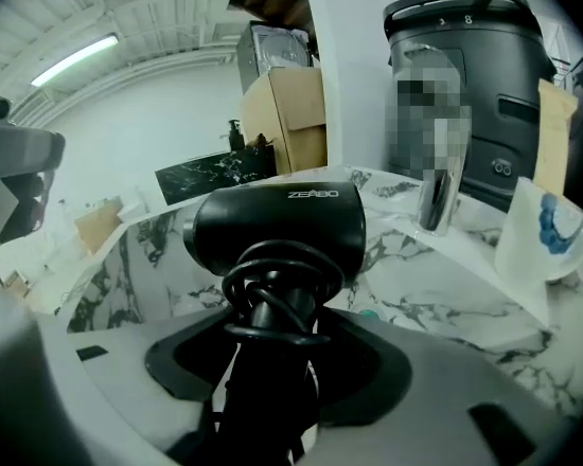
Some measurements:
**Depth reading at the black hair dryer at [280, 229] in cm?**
Roughly 9.5 cm.

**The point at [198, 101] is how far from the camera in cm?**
191.1 cm or so.

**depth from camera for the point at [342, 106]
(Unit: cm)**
The depth is 50.0 cm.

